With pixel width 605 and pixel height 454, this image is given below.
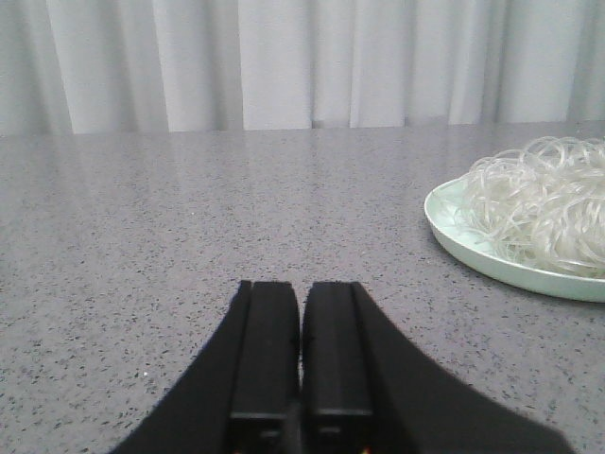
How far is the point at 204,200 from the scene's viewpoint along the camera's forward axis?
17.47 inches

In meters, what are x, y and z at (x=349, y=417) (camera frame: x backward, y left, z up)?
(-0.075, -0.007, -0.034)

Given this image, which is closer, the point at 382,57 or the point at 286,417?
the point at 286,417

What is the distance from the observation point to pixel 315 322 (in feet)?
0.322

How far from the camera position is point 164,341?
249 millimetres

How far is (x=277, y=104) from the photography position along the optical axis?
0.702 meters

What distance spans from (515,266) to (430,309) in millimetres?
55

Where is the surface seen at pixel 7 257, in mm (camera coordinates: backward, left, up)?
(-350, 222, -39)

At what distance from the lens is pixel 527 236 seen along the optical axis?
11.79 inches

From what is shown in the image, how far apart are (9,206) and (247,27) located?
385mm

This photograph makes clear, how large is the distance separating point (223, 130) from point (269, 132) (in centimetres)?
7.5

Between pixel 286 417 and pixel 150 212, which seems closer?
pixel 286 417

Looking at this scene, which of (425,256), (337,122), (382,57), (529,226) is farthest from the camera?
(337,122)

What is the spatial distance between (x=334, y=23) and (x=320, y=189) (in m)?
0.325

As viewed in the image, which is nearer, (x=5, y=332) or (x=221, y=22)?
(x=5, y=332)

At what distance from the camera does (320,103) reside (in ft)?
2.356

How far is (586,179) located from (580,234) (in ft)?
0.133

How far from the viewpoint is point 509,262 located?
0.270m

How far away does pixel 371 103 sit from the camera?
2.267ft

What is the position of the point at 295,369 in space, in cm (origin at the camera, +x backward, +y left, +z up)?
(-8.3, 0.1, -2.9)

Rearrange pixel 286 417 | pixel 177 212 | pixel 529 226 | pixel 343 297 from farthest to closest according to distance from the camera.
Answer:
1. pixel 177 212
2. pixel 529 226
3. pixel 343 297
4. pixel 286 417

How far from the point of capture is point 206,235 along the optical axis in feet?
1.213

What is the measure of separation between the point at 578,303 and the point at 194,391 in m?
0.262
